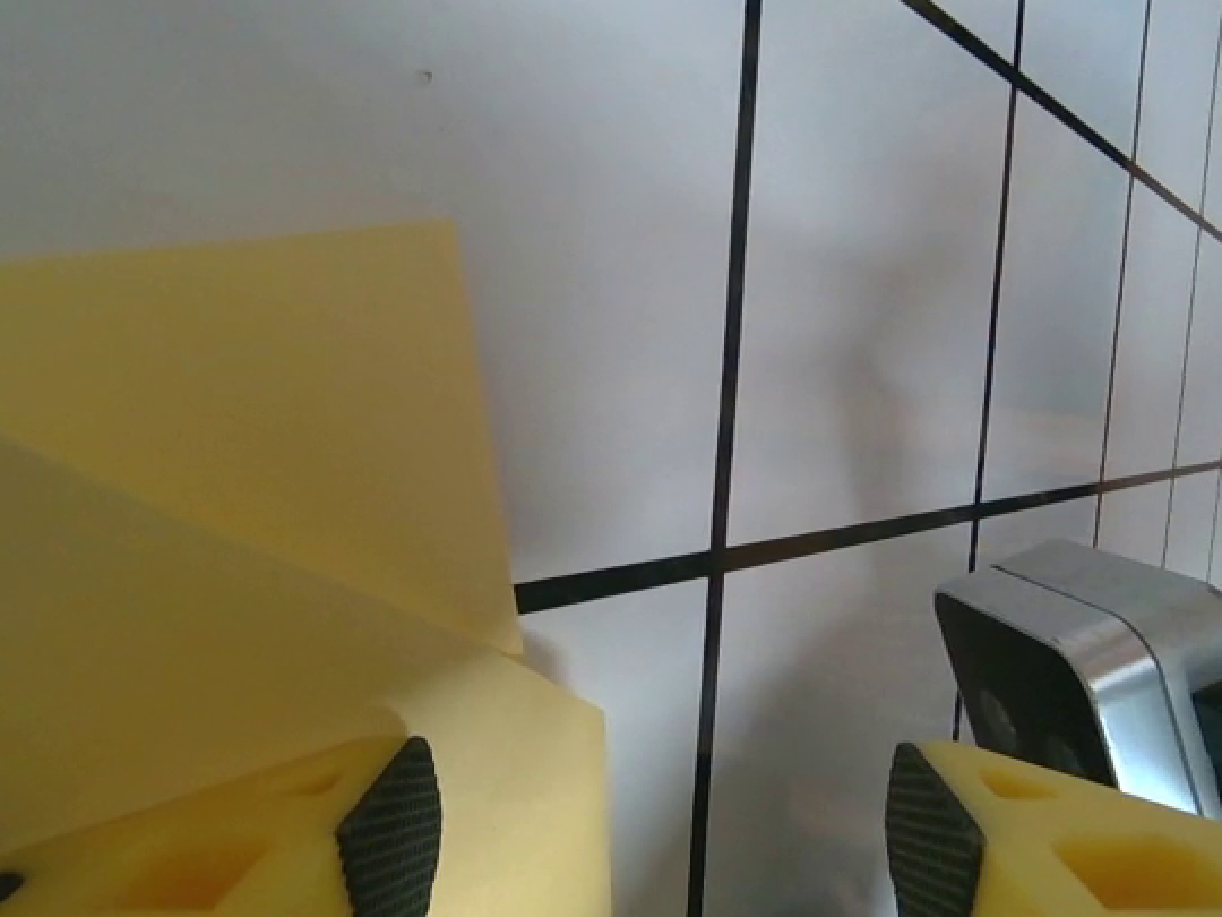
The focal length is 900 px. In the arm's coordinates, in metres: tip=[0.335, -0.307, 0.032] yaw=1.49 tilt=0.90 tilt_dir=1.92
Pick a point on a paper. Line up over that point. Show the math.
Paper: pixel (200, 449)
Going straight down, the gripper lands at: (510, 716)
Offset right in the picture ≈ -0.034 m
Offset up in the picture ≈ 0.035 m
Picture right, in the arm's axes = (cos(yaw), sin(yaw)) = (cos(1.49), sin(1.49)) = (0.081, 0.997)
Picture up, in the arm's axes = (-sin(yaw), cos(yaw)) = (-0.997, 0.081)
Move = offset right × picture right + offset up × picture up = -0.034 × (0.081, 0.997) + 0.035 × (-0.997, 0.081) = (-0.038, -0.031) m
Target = tip + move = (0.335, -0.307) + (-0.038, -0.031) = (0.297, -0.338) m
Distance to move = √((-0.038)² + (-0.031)²) = 0.049 m
Already lined up (within 0.02 m)? 0.049 ≥ 0.02, so no
